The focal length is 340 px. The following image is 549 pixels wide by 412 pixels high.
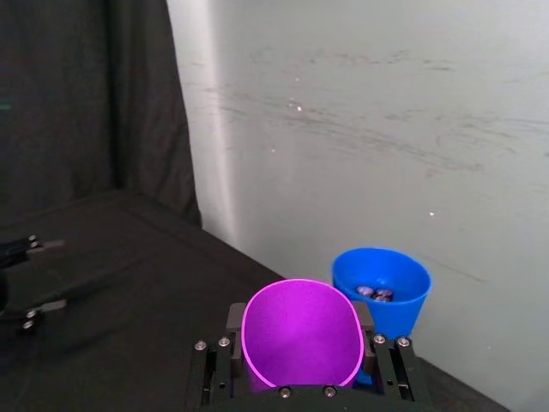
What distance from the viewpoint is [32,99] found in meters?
0.65

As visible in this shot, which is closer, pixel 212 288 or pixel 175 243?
pixel 212 288

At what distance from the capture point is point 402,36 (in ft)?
1.74

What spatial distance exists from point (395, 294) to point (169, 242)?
44.3cm

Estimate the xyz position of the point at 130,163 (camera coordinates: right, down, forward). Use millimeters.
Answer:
(-361, -109, 850)

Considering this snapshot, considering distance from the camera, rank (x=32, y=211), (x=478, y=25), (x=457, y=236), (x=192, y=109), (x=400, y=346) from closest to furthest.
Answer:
(x=400, y=346)
(x=478, y=25)
(x=457, y=236)
(x=32, y=211)
(x=192, y=109)

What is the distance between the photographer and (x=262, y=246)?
40.17 inches

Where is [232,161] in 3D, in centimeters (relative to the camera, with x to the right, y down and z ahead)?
(-12.3, -13.1, 99.3)

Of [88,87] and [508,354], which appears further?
[88,87]

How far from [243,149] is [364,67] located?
0.43 metres

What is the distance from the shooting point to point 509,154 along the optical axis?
475 millimetres

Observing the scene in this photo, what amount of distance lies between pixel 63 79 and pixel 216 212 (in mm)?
607

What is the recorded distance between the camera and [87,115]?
2.365 feet

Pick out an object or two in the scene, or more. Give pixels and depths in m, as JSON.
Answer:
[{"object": "blue cup", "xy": [382, 287], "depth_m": 0.253}, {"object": "purple cup", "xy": [300, 336], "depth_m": 0.165}]

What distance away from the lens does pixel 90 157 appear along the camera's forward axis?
75.1cm

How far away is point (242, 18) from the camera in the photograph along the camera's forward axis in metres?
0.78

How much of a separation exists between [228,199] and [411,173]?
62.1cm

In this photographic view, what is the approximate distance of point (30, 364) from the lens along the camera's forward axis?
0.37 m
